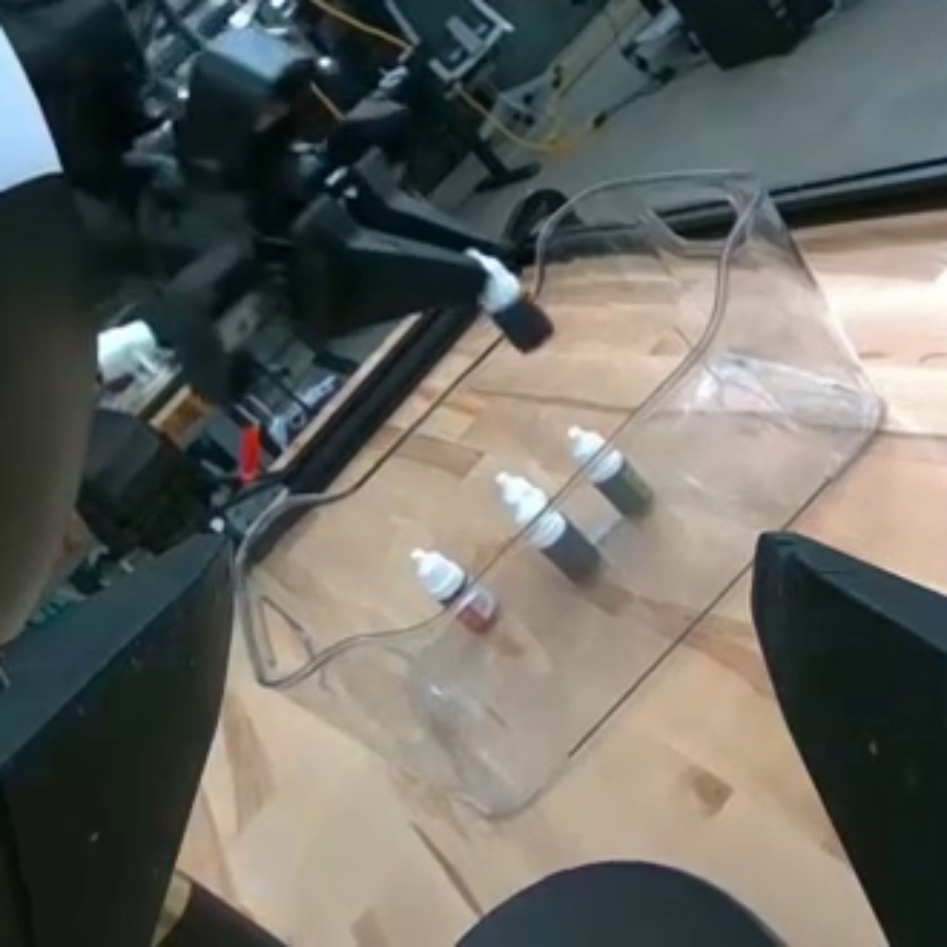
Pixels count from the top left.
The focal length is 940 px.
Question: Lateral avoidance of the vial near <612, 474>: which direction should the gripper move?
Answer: left

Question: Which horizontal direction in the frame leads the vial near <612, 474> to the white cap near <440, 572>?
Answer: left

